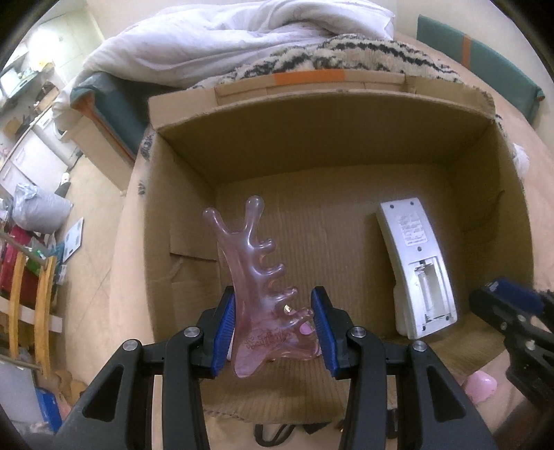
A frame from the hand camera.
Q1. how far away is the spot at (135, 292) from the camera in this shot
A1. Roughly 22.1cm

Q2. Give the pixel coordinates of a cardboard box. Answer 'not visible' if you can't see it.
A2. (312, 138)

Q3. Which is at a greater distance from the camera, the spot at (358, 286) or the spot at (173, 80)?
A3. The spot at (173, 80)

